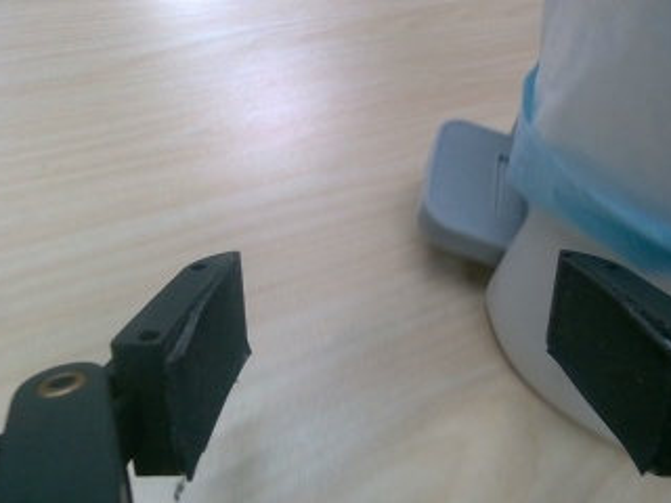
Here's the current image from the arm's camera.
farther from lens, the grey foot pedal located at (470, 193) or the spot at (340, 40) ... the spot at (340, 40)
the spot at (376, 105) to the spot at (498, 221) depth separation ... 8 centimetres
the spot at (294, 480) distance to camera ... 13 centimetres
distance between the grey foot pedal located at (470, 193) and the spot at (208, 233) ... 11 centimetres
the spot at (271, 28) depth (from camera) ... 29 centimetres
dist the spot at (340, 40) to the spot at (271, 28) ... 4 centimetres
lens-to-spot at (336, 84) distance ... 26 centimetres
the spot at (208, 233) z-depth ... 18 centimetres
